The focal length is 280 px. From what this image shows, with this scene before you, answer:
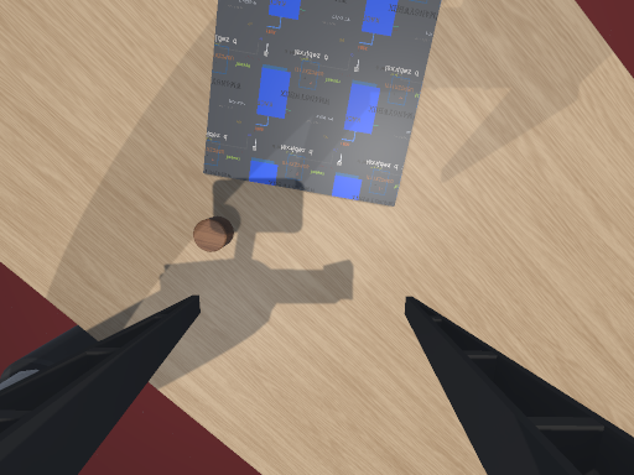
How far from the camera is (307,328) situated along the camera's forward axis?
0.289 meters

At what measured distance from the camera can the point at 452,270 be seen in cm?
27.1

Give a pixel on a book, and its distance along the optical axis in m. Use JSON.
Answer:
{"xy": [317, 93], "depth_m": 0.234}

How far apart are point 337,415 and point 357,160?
26.7 centimetres

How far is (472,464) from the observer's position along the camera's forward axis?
31.6 centimetres

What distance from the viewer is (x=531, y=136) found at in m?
0.245

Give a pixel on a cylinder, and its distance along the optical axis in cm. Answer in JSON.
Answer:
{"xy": [213, 234], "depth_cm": 24.9}

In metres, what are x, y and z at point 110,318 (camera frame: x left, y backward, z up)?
(0.213, -0.293, -0.084)

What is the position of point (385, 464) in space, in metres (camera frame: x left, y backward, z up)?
(-0.077, -0.320, -0.255)

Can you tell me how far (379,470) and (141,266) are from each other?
0.341 metres

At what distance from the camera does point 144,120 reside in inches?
9.95

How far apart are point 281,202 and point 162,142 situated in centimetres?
11.9

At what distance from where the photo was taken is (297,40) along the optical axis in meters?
0.226

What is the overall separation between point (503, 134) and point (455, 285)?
0.141m

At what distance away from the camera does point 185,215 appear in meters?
0.269

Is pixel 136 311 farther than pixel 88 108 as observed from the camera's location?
Yes

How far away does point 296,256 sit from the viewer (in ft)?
0.898

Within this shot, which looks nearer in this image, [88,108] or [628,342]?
[88,108]

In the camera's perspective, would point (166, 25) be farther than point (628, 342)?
No
